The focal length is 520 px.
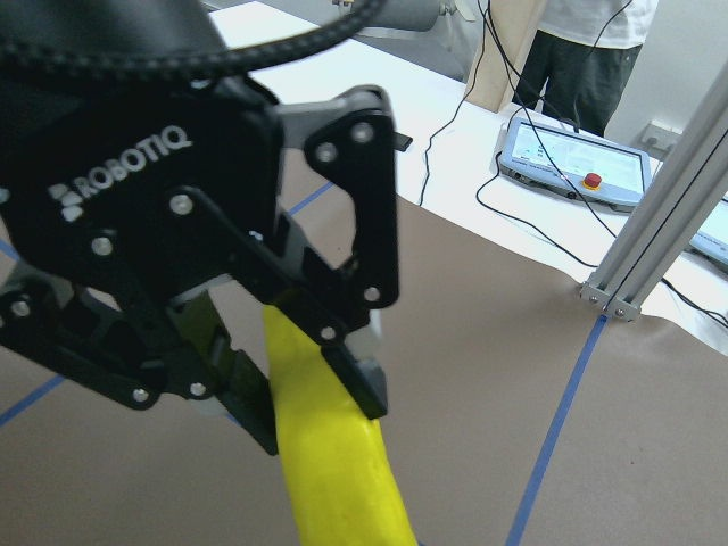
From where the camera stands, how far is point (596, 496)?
0.46 metres

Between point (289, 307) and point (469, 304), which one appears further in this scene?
point (469, 304)

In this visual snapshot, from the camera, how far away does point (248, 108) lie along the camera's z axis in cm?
12.7

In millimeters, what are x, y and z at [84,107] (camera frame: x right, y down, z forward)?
(-65, -38, 122)

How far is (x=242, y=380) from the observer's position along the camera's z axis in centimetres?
19.2

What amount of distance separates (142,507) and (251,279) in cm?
33.6

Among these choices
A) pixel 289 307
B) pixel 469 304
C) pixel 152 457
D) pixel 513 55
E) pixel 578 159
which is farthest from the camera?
pixel 513 55

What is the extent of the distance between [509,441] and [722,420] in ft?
0.80

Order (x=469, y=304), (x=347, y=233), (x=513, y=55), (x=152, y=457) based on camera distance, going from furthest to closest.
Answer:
(x=513, y=55)
(x=347, y=233)
(x=469, y=304)
(x=152, y=457)

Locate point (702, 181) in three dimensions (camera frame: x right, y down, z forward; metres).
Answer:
(0.325, -0.086, 0.503)

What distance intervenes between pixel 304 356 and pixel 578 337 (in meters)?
0.48

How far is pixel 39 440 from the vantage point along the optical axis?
1.398 ft

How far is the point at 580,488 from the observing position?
465 mm

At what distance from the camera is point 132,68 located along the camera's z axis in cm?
11.3

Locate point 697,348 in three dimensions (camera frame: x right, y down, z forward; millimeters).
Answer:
(392, 91, 614)

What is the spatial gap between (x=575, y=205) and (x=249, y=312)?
27.61 inches

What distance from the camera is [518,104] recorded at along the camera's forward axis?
1353 millimetres

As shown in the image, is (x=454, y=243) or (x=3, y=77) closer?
(x=3, y=77)

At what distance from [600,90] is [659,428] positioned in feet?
3.58

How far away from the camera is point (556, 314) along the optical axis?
2.035ft

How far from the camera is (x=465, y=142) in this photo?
3.639 feet

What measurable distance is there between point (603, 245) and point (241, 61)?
3.002 feet
